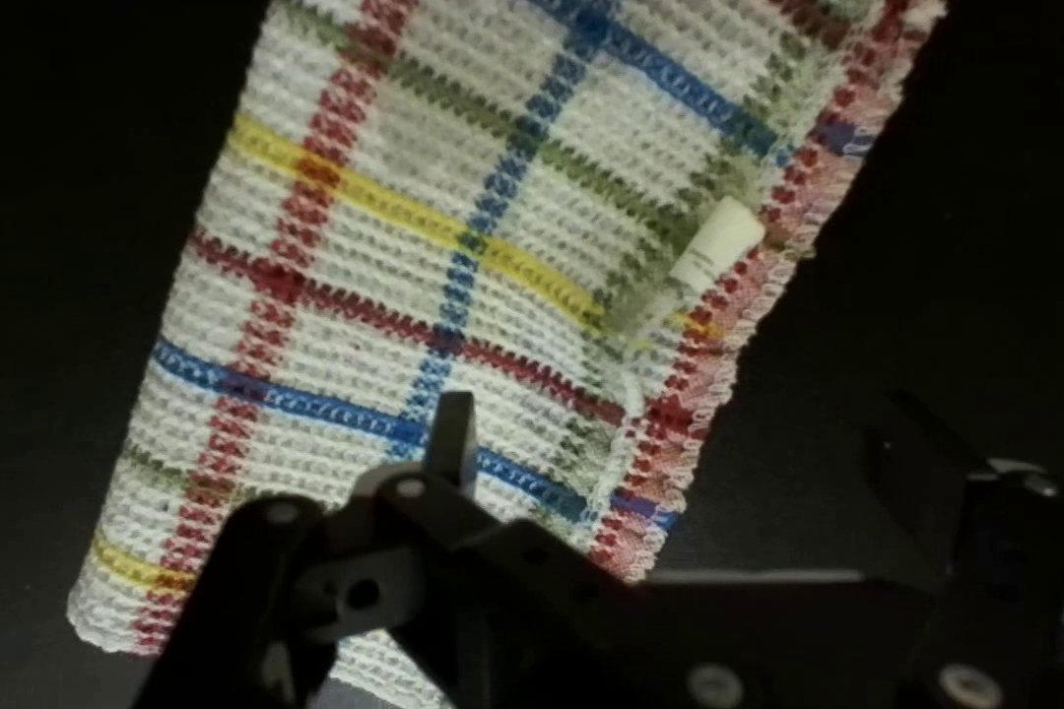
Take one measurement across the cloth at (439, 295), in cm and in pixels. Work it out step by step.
Physical span ≈ 14.4 cm
Opposite edges: (198, 212), (727, 396)
Span in pixels = √((727 − 198)² + (396 − 212)²) = 560 px
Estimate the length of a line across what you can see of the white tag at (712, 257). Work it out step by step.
Physical span ≈ 2.4 cm
Opposite edges: (692, 287), (748, 209)
Span in pixels = √((748 − 692)² + (287 − 209)²) = 96 px
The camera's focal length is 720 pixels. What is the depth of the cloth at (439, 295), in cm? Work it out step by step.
Distance from the camera = focal length × physical span ÷ span in pixels = 720 × 14.4 ÷ 560 = 18.5 cm
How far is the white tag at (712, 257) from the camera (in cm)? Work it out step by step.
Distance from the camera = focal length × physical span ÷ span in pixels = 720 × 2.4 ÷ 96 = 18.0 cm
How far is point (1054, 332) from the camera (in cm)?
19.5
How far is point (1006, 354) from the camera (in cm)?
19.7
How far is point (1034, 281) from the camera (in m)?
0.191
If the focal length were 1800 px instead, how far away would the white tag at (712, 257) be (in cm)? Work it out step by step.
Distance from the camera = focal length × physical span ÷ span in pixels = 1800 × 2.4 ÷ 96 = 45.0 cm
